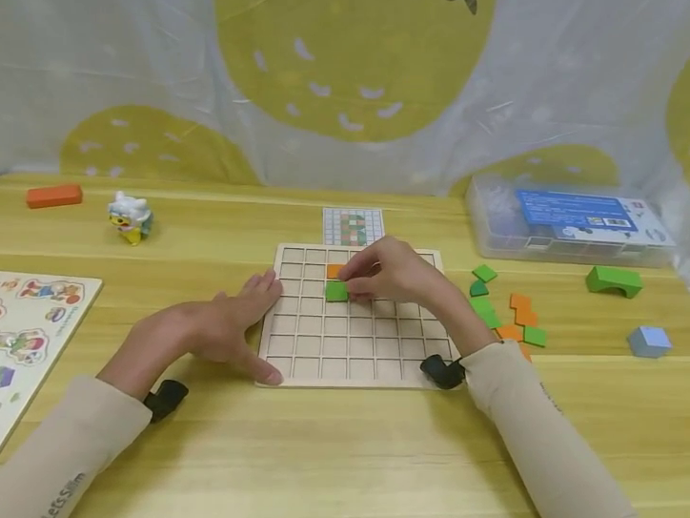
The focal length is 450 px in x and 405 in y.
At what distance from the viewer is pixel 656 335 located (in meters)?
0.519

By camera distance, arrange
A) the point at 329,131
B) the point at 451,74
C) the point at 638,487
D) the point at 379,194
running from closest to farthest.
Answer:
the point at 638,487 → the point at 451,74 → the point at 329,131 → the point at 379,194

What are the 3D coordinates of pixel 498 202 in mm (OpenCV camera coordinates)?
(232, -95, 666)

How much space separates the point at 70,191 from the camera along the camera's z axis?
0.652 m

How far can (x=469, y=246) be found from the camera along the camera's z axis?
64.3 centimetres

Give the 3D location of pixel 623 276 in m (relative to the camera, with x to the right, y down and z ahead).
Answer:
(0.368, 0.026, 0.571)

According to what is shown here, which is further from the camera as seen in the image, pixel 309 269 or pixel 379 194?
pixel 379 194

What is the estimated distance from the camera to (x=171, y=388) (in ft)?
1.473

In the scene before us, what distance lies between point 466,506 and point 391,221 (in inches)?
16.14

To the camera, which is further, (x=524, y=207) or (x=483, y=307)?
(x=524, y=207)

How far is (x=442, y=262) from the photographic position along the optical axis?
24.26 inches

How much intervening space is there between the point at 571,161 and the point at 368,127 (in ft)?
1.054

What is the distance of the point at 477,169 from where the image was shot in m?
0.683

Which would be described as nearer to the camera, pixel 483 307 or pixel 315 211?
pixel 483 307

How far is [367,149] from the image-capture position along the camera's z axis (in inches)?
25.68

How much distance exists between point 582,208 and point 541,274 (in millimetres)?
146

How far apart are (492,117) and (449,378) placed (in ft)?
1.303

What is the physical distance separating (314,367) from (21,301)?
1.100 ft

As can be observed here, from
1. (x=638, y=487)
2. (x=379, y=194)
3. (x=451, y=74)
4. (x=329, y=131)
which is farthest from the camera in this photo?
(x=379, y=194)

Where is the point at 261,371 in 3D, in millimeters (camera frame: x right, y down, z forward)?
(-85, 128, 474)

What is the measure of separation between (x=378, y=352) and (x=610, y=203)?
1.517 feet

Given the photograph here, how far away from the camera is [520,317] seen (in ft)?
1.847

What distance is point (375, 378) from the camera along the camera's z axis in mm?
487
